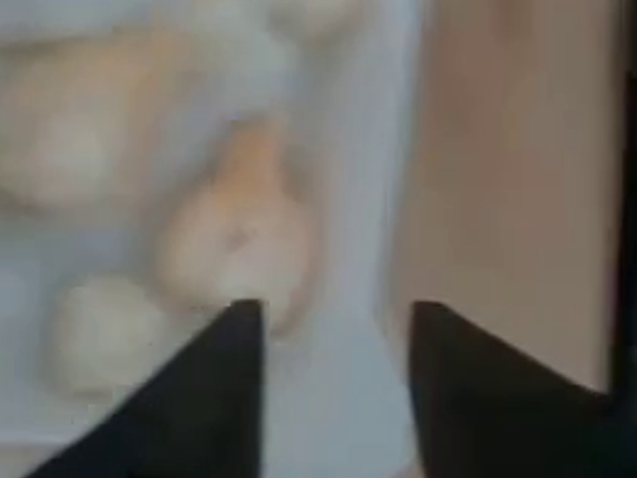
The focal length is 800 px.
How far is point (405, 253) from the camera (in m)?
0.284
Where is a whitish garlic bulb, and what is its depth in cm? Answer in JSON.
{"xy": [238, 239], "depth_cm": 20.8}
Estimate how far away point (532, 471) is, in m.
0.068
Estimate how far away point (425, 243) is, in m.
0.288
